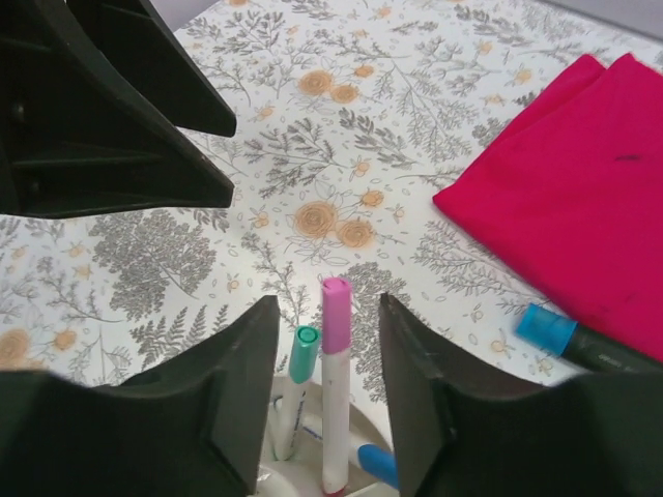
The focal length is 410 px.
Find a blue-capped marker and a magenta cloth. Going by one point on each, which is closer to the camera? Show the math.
Blue-capped marker: at (549, 330), depth ~ 27.9 cm
Magenta cloth: at (560, 197), depth ~ 31.7 cm
Depths: 27.9 < 31.7
Answer: blue-capped marker
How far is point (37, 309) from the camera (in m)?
0.381
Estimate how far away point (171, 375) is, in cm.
7.7
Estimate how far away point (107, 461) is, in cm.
4.5
